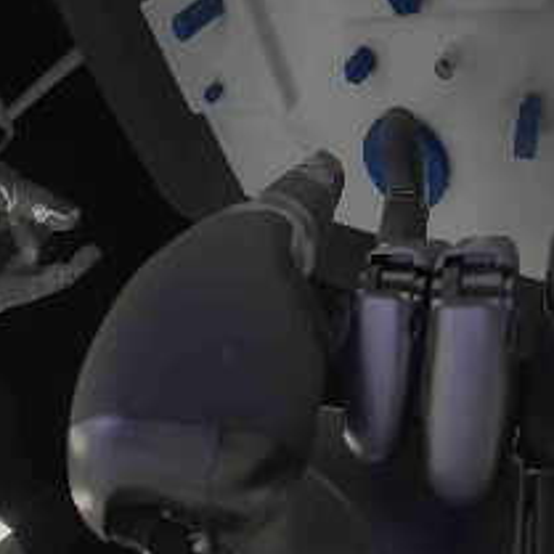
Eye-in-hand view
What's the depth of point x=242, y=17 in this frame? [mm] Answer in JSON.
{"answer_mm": 212}
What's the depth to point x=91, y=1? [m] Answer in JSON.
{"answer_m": 0.355}
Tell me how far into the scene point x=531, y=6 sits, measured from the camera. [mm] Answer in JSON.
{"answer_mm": 107}
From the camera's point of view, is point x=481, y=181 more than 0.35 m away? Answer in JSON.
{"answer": false}
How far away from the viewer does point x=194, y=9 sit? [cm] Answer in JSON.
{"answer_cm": 20.4}
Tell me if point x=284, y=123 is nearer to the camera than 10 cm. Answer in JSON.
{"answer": false}
